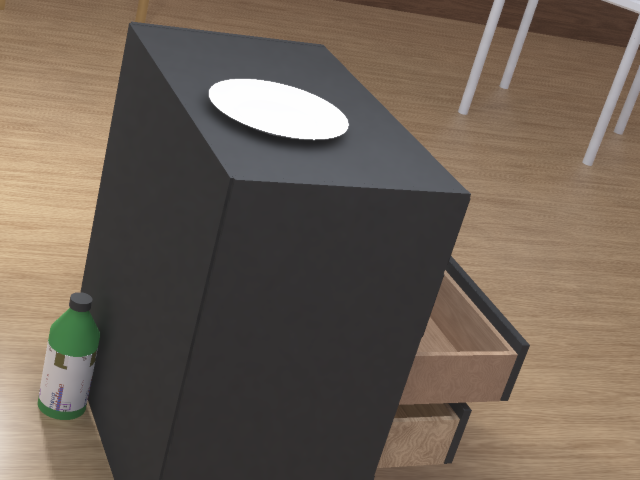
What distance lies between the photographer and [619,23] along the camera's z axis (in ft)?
14.384

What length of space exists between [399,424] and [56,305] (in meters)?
0.671

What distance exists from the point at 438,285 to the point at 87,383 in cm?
55.0

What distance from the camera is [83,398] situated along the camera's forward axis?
1615 mm

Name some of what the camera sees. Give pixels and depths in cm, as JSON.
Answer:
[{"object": "plate", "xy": [278, 109], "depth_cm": 137.8}]

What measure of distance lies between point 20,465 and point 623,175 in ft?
6.832

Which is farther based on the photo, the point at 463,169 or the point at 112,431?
the point at 463,169

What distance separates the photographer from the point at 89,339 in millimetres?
1567

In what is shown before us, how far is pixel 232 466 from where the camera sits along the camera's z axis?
1386mm

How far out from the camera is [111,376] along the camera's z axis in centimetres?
155.8

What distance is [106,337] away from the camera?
1587 mm

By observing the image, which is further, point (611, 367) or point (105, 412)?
point (611, 367)

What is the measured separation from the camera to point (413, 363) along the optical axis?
143.2cm

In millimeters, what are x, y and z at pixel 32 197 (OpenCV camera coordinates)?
(-546, -81, 2168)

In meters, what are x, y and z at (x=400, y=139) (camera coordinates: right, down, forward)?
(0.099, -0.124, 1.404)

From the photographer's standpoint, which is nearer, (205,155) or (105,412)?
(205,155)

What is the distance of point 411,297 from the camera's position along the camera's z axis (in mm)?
1352

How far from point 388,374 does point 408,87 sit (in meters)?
2.030
